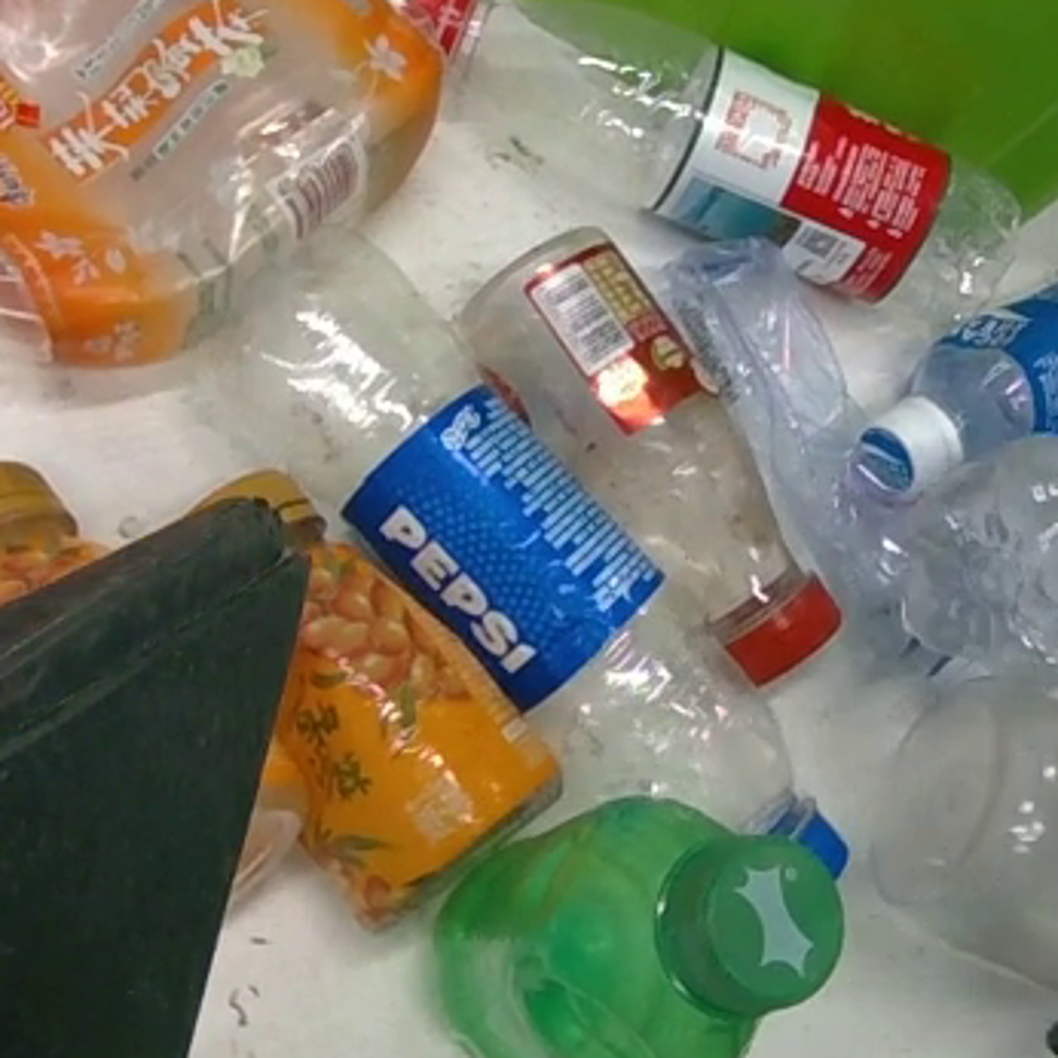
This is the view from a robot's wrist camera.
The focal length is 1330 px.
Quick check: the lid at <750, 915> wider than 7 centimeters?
No.
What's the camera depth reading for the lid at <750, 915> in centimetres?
23
